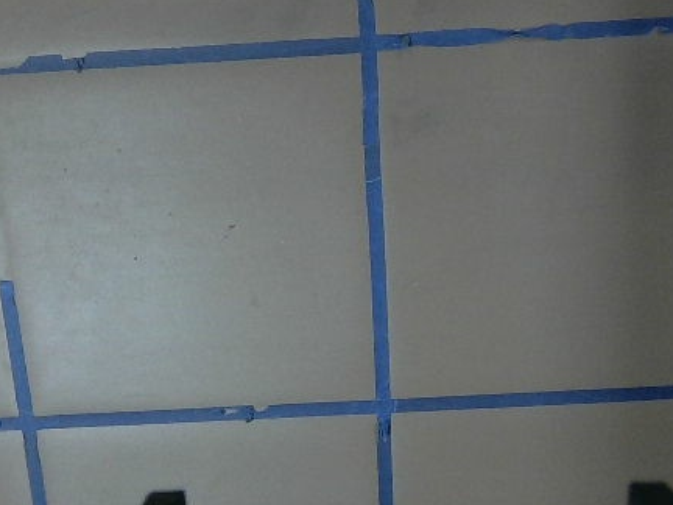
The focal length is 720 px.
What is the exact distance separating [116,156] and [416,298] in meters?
0.22

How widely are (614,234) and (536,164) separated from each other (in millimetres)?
70

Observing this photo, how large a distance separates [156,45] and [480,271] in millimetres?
252

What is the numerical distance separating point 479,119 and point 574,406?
207 mm

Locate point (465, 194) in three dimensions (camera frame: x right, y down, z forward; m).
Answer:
(0.083, -0.038, 0.467)

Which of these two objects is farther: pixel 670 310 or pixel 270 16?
pixel 670 310

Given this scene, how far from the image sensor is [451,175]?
46.4 cm

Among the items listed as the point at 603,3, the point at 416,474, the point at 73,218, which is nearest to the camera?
the point at 603,3

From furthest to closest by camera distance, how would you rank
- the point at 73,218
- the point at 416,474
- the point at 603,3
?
the point at 416,474, the point at 73,218, the point at 603,3

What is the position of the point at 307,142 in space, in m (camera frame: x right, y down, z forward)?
(-0.018, -0.070, 0.462)

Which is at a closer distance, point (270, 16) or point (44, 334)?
point (270, 16)

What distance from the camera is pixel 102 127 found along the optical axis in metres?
0.46

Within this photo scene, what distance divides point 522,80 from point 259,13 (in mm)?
169

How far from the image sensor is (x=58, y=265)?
484 mm

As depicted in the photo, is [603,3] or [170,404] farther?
[170,404]

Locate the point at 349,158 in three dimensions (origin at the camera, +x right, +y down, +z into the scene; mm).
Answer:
(9, -60, 463)

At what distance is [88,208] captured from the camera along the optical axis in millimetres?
475

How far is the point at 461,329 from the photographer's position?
0.49m

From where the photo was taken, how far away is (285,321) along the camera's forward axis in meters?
0.49

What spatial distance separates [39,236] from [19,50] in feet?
0.39

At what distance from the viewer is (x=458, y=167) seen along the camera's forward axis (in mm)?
463

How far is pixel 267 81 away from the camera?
45.5 cm

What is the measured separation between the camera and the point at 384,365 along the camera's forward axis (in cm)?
49.3
